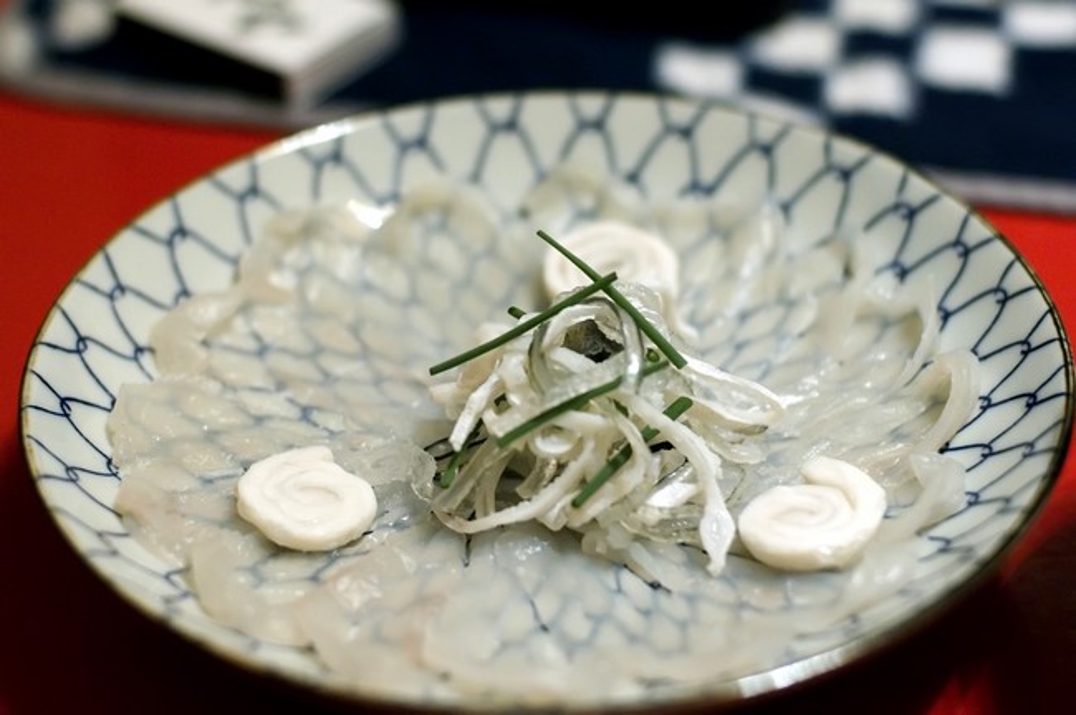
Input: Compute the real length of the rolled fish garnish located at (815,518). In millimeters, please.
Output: 33mm
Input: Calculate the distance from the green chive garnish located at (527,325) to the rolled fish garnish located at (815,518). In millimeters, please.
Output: 79mm
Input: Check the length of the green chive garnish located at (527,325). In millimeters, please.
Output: 47mm
